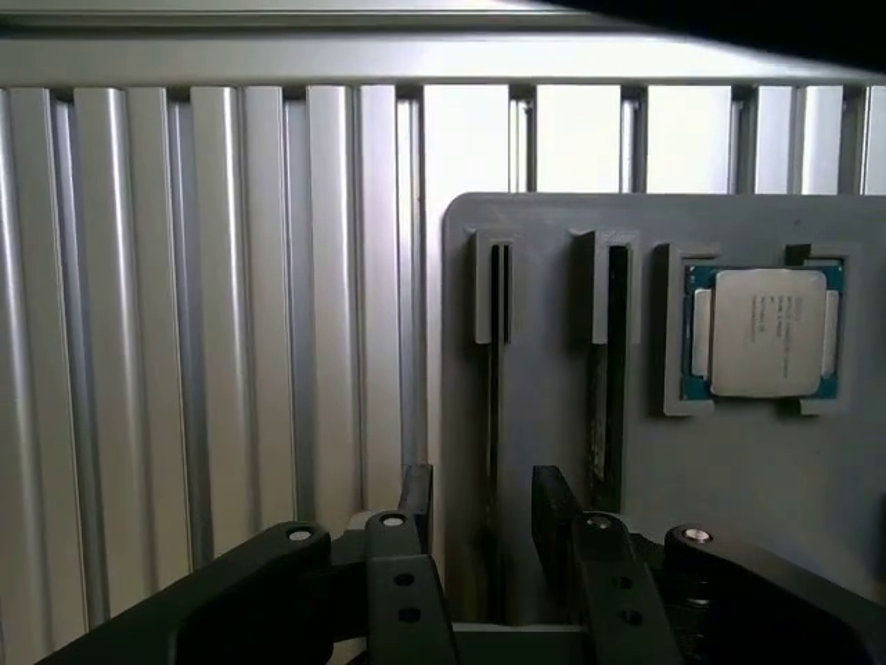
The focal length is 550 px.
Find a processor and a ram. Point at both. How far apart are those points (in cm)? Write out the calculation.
Processor: at (766, 329), depth ≈ 17.8 cm
Ram: at (494, 402), depth ≈ 18.0 cm
Gap in the image plane ≈ 9.3 cm
Depth gap = 18.0 − 17.8 = 0.2 cm
Distance = √(gap in the image plane² + depth gap²) = √(9.3² + 0.2²) = 9.3 cm
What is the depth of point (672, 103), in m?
0.19
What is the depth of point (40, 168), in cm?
19.0
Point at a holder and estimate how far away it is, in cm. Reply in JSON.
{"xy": [554, 222], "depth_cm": 18.9}
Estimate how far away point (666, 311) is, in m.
0.18
